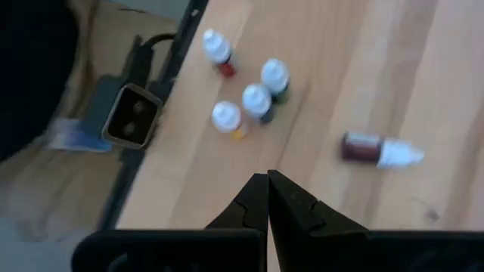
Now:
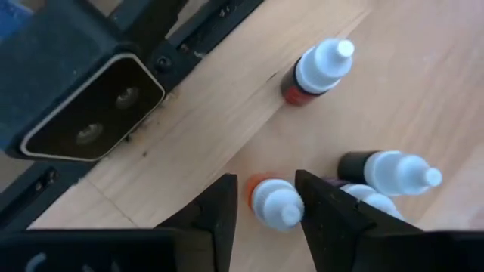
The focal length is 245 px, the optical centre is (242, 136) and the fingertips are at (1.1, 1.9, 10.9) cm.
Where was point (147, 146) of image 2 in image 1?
[164, 135]
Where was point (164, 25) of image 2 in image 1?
[144, 72]
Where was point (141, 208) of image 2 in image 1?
[173, 169]
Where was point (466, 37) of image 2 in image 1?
out of view
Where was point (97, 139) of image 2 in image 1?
[135, 132]
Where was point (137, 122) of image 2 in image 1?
[152, 121]
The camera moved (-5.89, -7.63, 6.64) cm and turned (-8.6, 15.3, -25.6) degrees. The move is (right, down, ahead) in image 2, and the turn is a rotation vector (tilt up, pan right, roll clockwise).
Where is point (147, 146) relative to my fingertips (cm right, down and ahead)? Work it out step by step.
In image 1: (164, 135)
Lens distortion: small
Without the rotation = (164, 135) rotated by (8.6, -15.3, 25.6) degrees = (101, 41)
Disparity in y = 41 − 146 = -105 px
Pixels from centre = 41 − 136 = -95 px
Depth = (focal length × move down − pixels from centre × move ahead) / disparity = (245 × (-7.63) − (-95) × 6.64) / (-105) = (-1869.35 − (-630.8)) / (-105) = -1238.55 / (-105) = 11.8 cm
Right of the camera = (x − centre x) × depth / focal length = (147 − 242) × 11.8 / 245 = -4.6 cm
Down from the camera = (y − centre y) × depth / focal length = (146 − 136) × 11.8 / 245 = 0.5 cm
From the fingertips = (right, down, depth) − fingertips = (-4.6, 0.5, 11.8) − (1.1, 1.9, 10.9) = (-5.7, -1.4, 0.9) cm
Between the fingers? no
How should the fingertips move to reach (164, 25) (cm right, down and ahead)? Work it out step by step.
In image 1: (144, 72)
Lens distortion: small
Without the rotation = (144, 72) rotated by (8.6, -15.3, 25.6) degrees = (106, -43)
Disparity in y = -43 − 25 = -68 px
Pixels from centre = -43 − 136 = -179 px
Depth = (focal length × move down − pixels from centre × move ahead) / disparity = (245 × (-7.63) − (-179) × 6.64) / (-68) = (-1869.35 − (-1188.56)) / (-68) = -680.79 / (-68) = 10.0 cm
Right of the camera = (x − centre x) × depth / focal length = (164 − 242) × 10.0 / 245 = -3.2 cm
Down from the camera = (y − centre y) × depth / focal length = (25 − 136) × 10.0 / 245 = -4.5 cm
From the fingertips = (right, down, depth) − fingertips = (-3.2, -4.5, 10.0) − (1.1, 1.9, 10.9) = (-4.3, -6.4, -0.9) cm
Between the fingers? no
